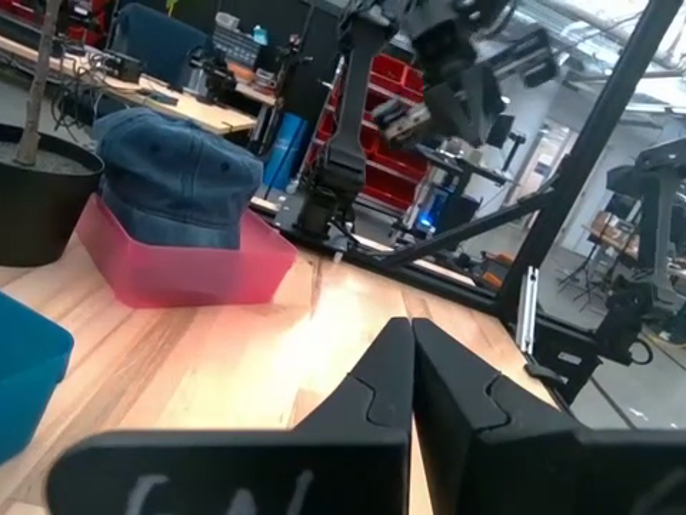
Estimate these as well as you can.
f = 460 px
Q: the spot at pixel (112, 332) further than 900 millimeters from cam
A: no
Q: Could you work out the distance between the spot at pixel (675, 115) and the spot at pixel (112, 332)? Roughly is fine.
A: 5363 millimeters
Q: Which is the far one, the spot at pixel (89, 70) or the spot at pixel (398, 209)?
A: the spot at pixel (398, 209)
